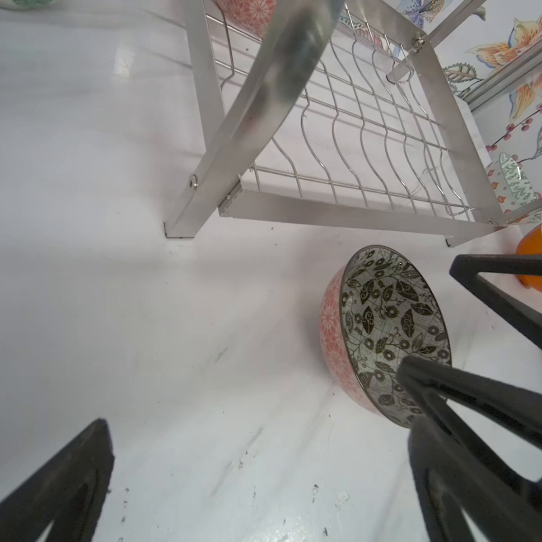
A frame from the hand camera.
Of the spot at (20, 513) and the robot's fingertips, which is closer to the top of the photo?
The robot's fingertips
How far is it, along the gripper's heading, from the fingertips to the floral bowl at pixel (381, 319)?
Around 5.4 inches
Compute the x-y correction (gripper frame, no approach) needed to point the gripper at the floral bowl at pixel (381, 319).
3.8 inches right, then 2.4 inches down
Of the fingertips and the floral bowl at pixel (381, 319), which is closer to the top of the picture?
The floral bowl at pixel (381, 319)
